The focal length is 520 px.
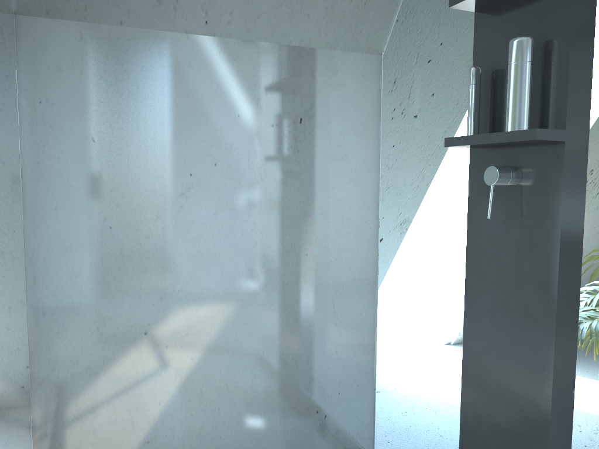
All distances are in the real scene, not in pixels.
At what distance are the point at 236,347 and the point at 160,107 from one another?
70cm

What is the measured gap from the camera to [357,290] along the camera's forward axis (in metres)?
1.64

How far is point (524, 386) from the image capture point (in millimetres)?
1038

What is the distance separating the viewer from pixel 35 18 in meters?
1.23

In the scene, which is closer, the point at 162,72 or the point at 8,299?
the point at 8,299

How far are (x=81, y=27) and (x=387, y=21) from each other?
0.84 metres

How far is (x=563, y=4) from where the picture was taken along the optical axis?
93 cm

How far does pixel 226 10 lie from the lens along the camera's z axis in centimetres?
136

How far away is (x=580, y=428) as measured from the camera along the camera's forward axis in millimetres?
992

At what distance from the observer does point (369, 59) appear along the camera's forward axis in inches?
62.5

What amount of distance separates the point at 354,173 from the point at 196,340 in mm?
682

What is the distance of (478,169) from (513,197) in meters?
0.12

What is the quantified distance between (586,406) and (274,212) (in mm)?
897

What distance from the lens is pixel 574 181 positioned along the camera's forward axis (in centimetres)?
95

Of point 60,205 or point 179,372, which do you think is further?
point 179,372

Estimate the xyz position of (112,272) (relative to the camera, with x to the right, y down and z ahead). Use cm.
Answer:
(-49, 12, 135)

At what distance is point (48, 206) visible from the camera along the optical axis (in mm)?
1281

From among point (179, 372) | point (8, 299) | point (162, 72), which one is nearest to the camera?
point (8, 299)

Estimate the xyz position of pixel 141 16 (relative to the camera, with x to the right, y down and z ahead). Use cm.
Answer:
(-40, -52, 131)

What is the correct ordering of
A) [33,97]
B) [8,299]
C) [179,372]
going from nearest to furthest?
[8,299] < [33,97] < [179,372]

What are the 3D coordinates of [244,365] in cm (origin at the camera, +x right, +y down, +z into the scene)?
(-16, 41, 152)

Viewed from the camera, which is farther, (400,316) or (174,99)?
(400,316)

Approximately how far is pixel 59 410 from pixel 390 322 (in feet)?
3.12
